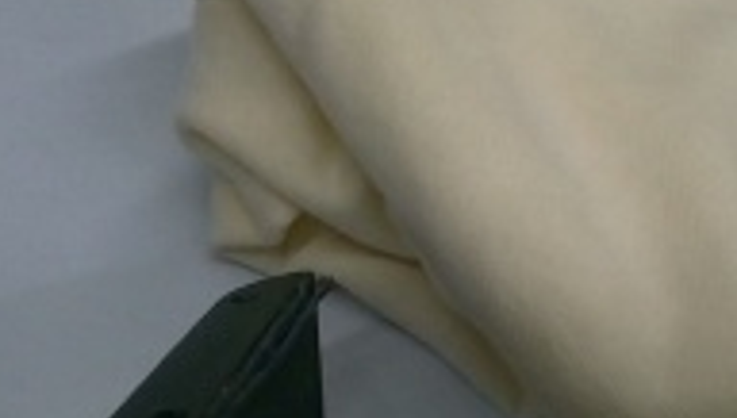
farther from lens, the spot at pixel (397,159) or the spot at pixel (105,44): spot at pixel (105,44)
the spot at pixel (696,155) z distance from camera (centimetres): 10.4
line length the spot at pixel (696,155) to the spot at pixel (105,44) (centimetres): 9.1
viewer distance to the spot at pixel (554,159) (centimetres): 9.9
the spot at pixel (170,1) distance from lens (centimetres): 14.5
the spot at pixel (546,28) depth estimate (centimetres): 11.2
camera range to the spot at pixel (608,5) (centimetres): 12.0
